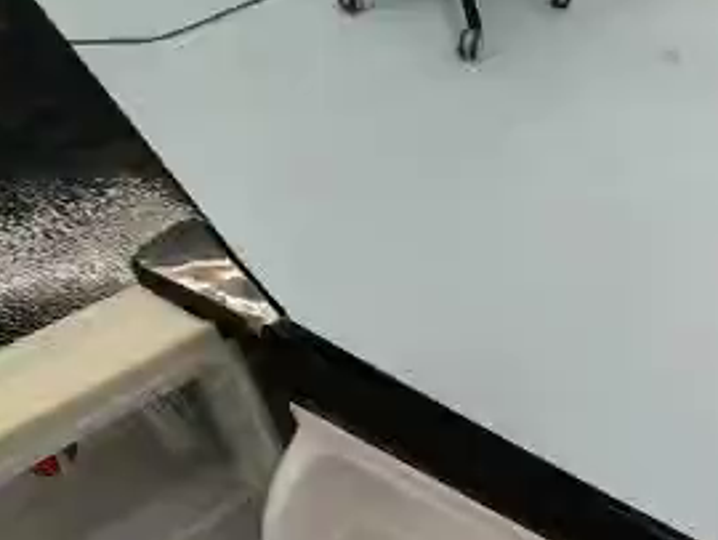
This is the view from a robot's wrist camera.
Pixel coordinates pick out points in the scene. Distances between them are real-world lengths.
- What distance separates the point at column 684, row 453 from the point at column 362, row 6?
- 158.7 cm
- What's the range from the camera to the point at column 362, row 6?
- 212.3 cm
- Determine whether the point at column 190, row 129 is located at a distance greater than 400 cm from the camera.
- No
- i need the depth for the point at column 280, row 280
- 147.9 cm
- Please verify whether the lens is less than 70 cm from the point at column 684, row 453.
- No
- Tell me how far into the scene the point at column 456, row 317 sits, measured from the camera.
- 138.7 cm
